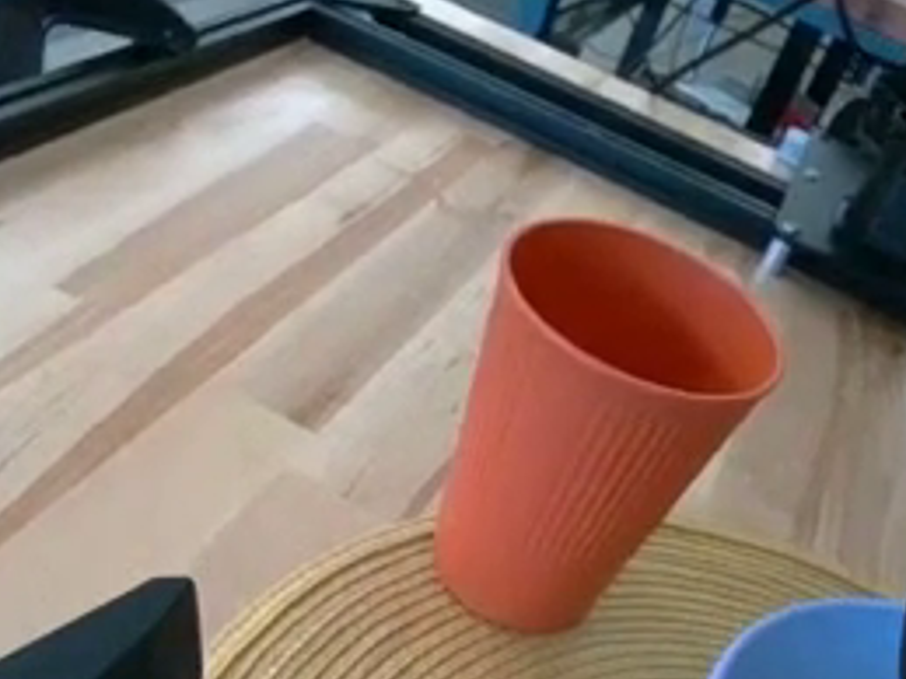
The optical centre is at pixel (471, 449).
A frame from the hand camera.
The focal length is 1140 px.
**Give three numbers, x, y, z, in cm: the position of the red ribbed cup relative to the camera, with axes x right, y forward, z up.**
3.3, 31.0, -0.7

